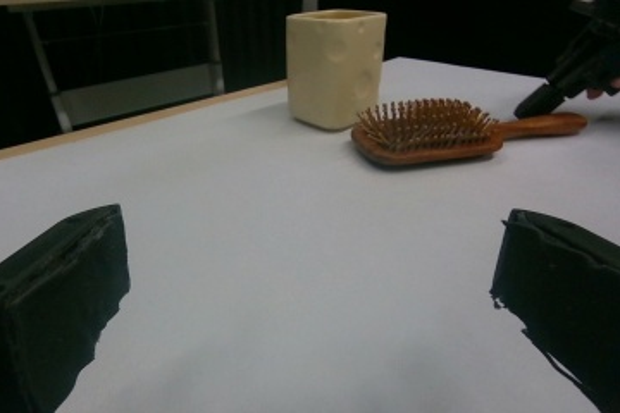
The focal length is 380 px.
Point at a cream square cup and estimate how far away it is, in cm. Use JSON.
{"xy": [334, 38], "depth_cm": 35.2}
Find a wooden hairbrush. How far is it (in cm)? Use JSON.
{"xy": [421, 131], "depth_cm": 32.3}
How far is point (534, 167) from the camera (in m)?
0.320
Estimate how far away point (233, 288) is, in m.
0.213
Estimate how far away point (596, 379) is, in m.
0.068
